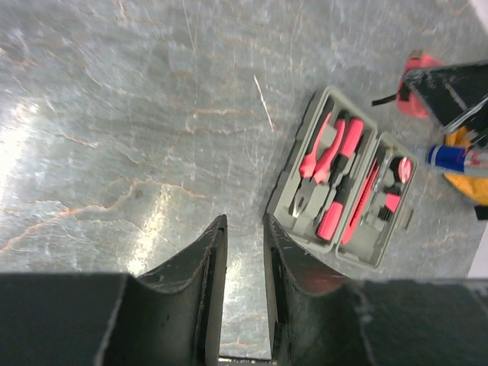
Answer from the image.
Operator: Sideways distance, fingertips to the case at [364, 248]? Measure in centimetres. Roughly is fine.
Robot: Right by 20cm.
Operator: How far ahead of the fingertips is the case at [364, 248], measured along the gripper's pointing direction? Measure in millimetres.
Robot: 158mm.
